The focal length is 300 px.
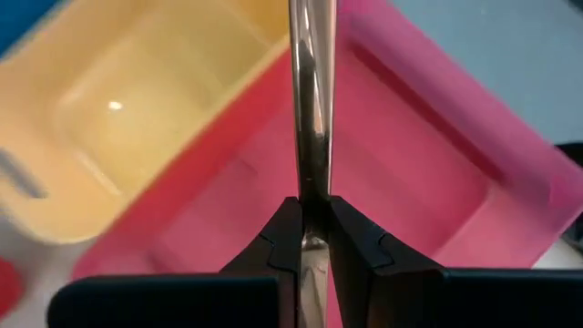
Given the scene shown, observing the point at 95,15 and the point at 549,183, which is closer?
the point at 549,183

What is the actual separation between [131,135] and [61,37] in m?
0.080

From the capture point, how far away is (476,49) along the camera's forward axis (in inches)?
9.34

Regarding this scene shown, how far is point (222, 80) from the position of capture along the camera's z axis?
0.234 meters

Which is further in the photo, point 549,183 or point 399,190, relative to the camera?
point 399,190

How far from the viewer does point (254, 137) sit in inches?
9.11

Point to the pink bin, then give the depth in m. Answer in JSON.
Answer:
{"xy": [438, 183], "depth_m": 0.224}

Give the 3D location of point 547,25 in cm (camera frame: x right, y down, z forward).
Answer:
(20.7, -10.9, 23.7)

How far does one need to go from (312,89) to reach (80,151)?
0.751ft

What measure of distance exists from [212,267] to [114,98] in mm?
155

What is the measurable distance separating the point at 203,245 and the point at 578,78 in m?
0.320

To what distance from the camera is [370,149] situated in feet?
0.749

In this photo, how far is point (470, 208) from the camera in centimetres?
22.2

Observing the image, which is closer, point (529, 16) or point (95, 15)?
point (95, 15)

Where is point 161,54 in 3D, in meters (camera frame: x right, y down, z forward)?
(-0.103, -0.086, 0.238)

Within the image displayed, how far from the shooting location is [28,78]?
208 mm

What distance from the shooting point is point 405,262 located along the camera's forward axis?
6.2 centimetres

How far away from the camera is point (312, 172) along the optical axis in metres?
0.095
